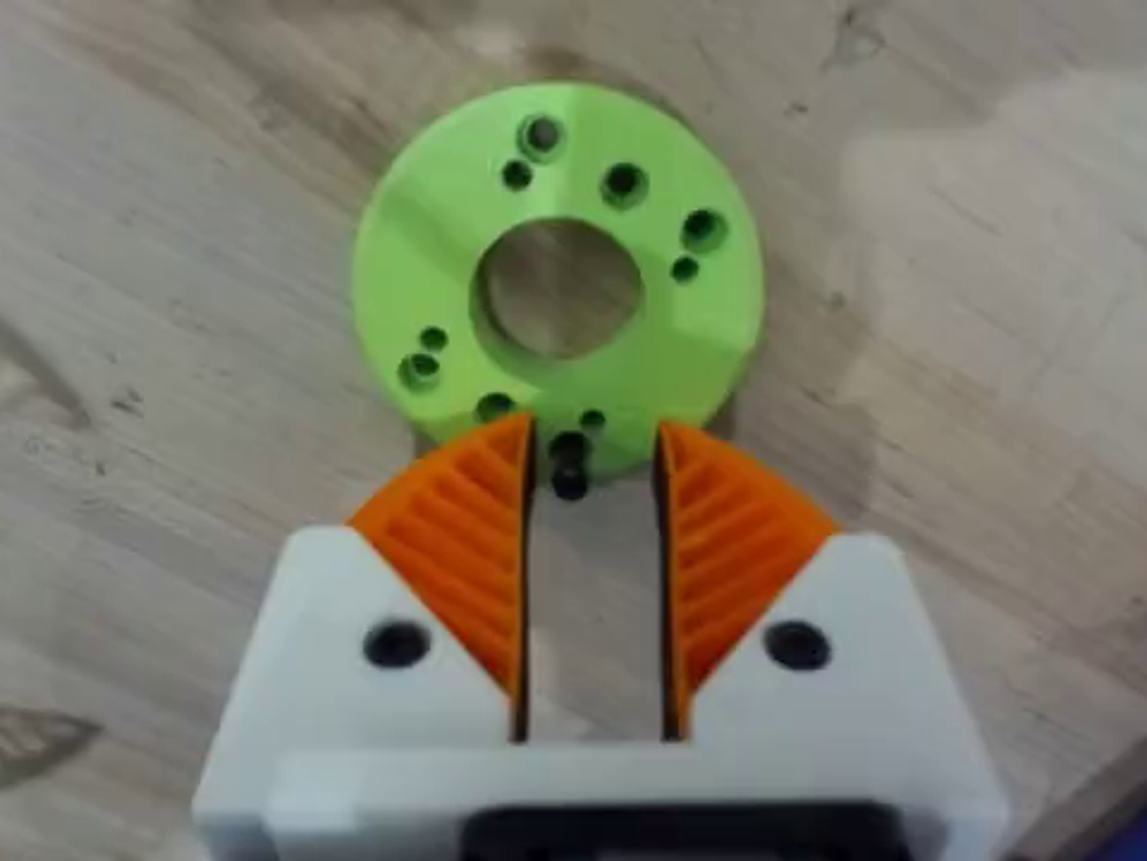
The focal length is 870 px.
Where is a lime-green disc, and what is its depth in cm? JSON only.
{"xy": [555, 151], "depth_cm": 17.5}
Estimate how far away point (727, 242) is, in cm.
18.0
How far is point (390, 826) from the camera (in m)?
0.104
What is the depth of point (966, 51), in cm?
18.3
